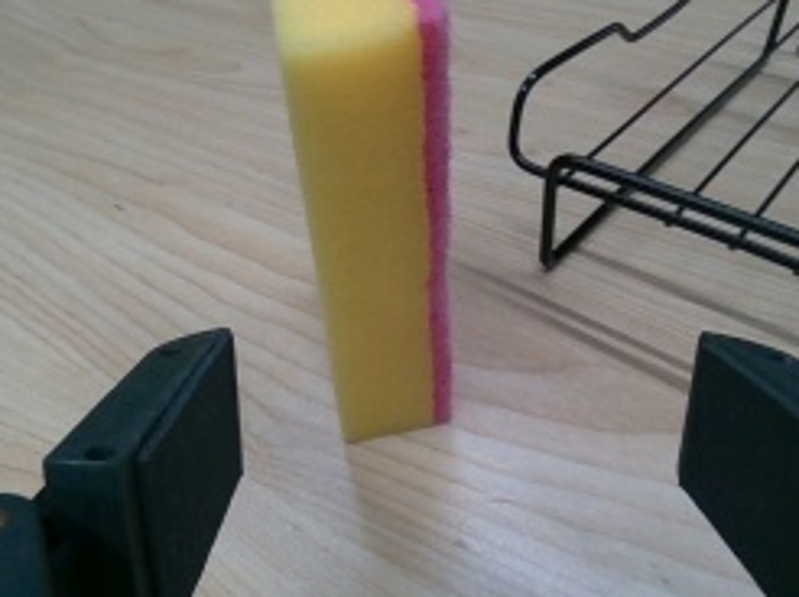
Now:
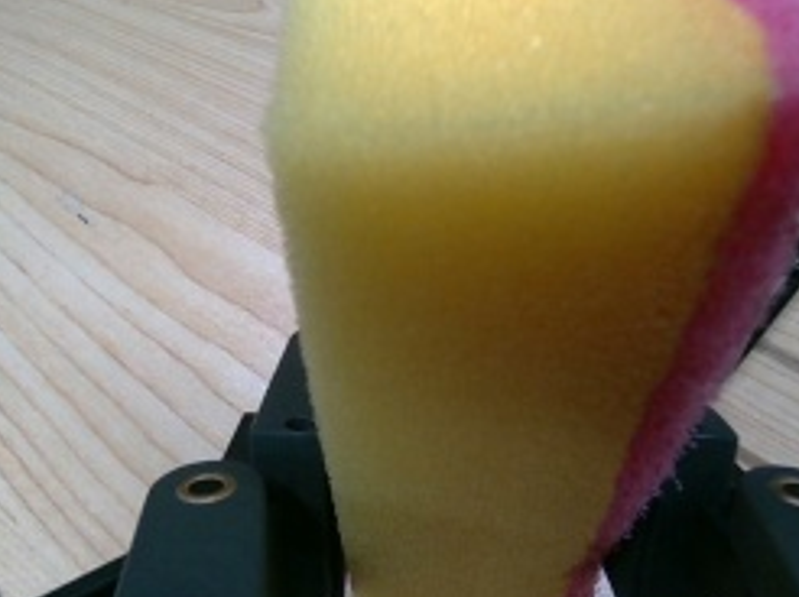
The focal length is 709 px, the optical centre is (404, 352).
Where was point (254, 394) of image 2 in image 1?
[243, 297]
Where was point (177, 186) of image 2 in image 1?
[184, 184]
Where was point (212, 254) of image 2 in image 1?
[211, 222]
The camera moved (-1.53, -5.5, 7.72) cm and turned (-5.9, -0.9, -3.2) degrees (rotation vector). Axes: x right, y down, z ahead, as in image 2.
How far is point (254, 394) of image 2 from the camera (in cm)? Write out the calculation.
Same point in image 1: (243, 297)
Lens distortion: small
Corrected for the turn = (243, 297) rotated by (5.9, 0.9, 3.2) degrees = (258, 214)
Disparity in y = 214 - 394 = -180 px
Pixels from centre = 214 - 352 = -138 px
Depth = (focal length × move down - pixels from centre × move ahead) / disparity = (709 × (-5.5) - (-138) × 7.72) / (-180) = (-3899.5 - (-1065.36)) / (-180) = -2834.14 / (-180) = 15.7 cm
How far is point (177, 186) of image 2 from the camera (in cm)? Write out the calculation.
Same point in image 1: (184, 184)
Lens distortion: small
Corrected for the turn = (184, 184) rotated by (5.9, 0.9, 3.2) degrees = (201, 93)
Disparity in y = 93 - 186 = -93 px
Pixels from centre = 93 - 352 = -259 px
Depth = (focal length × move down - pixels from centre × move ahead) / disparity = (709 × (-5.5) - (-259) × 7.72) / (-93) = (-3899.5 - (-1999.48)) / (-93) = -1900.02 / (-93) = 20.4 cm
